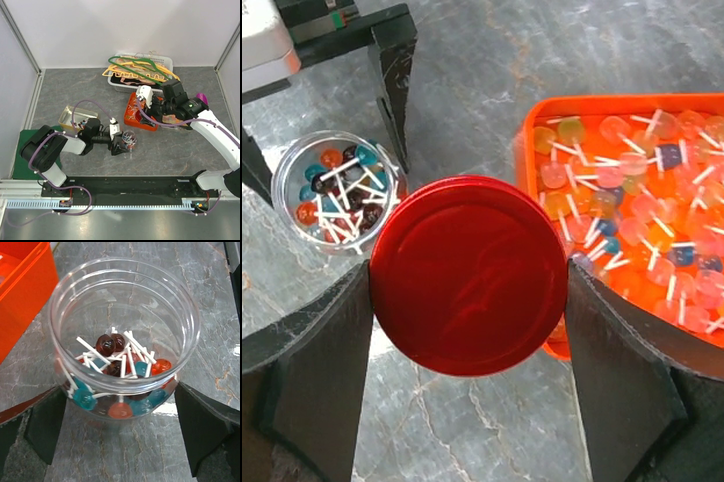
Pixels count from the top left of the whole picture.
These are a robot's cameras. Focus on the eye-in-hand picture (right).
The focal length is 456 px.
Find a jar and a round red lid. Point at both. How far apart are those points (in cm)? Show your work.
Jar: pixel (334, 191), depth ≈ 28.4 cm
Round red lid: pixel (467, 272), depth ≈ 13.9 cm
Difference in the image plane ≈ 9.2 cm
Depth difference = 28.4 - 13.9 = 14.5 cm
Straight-line distance = sqrt(difference in the image plane^2 + depth difference^2) = sqrt(9.2^2 + 14.5^2) = 17.2 cm
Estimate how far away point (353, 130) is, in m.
0.36
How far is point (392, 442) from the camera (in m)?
0.35
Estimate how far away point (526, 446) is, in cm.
36.2
